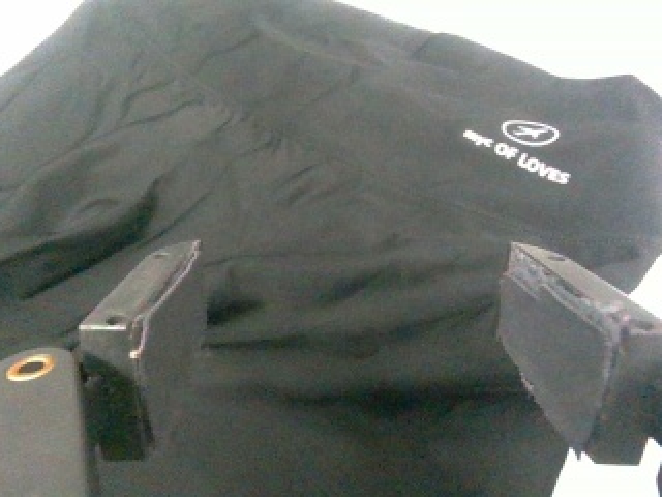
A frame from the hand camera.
Quick check: how far is the logo at pixel (x=518, y=156) from the dark cloth at pixel (x=313, y=174)?
(1) 0.173 m
(2) 0.093 m
(3) 0.050 m
=> (2) 0.093 m
Hey, which is nearer the camera, the logo at pixel (x=518, y=156) or point (x=100, y=357)?
(1) point (x=100, y=357)
(2) the logo at pixel (x=518, y=156)
=> (1) point (x=100, y=357)
What's farther from the viewpoint: point (x=565, y=104) or point (x=243, y=220)?
(1) point (x=565, y=104)
(2) point (x=243, y=220)
=> (1) point (x=565, y=104)
What's the depth to point (x=187, y=27)?
(1) 0.725 m
(2) 0.458 m
(3) 0.290 m
(4) 0.183 m
=> (3) 0.290 m
How far is point (x=243, y=220) located from point (x=435, y=158)?
(1) 0.253 m
(2) 0.092 m
(3) 0.129 m
(4) 0.180 m
=> (2) 0.092 m
Order point (x=435, y=158) and point (x=565, y=469) by distance to the camera: which is closest?
(1) point (x=565, y=469)
(2) point (x=435, y=158)
=> (1) point (x=565, y=469)
distance camera the dark cloth at pixel (x=313, y=174)
(1) 0.207 m
(2) 0.131 m
=> (1) 0.207 m
Looking at this photo, what's the depth of point (x=642, y=133)?
(1) 1.848 m
(2) 0.897 m
(3) 0.435 m
(4) 0.211 m
=> (4) 0.211 m
